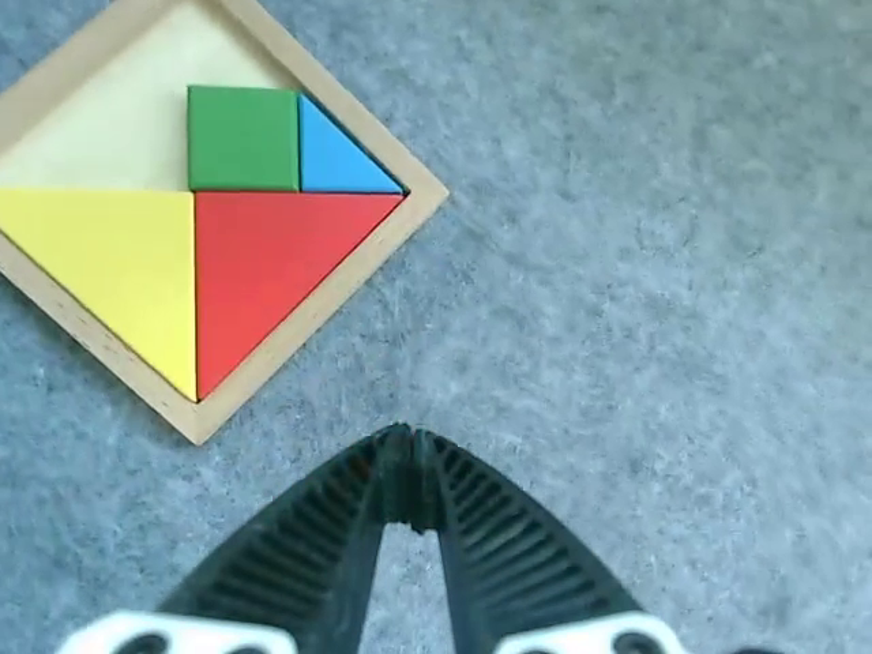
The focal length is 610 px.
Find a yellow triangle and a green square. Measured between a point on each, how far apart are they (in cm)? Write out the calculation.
Yellow triangle: pixel (116, 248), depth: about 19.1 cm
Green square: pixel (243, 149), depth: about 20.1 cm
Offset across the image: about 4.9 cm
Depth offset = 20.1 - 19.1 = 1.0 cm
Total distance = sqrt(offset across the image^2 + depth offset^2) = sqrt(4.9^2 + 1.0^2) = 5.0 cm
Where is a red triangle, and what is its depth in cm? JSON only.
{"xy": [267, 245], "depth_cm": 20.0}
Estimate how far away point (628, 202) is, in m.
0.237
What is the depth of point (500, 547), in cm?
9.2
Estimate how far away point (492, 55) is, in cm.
23.1
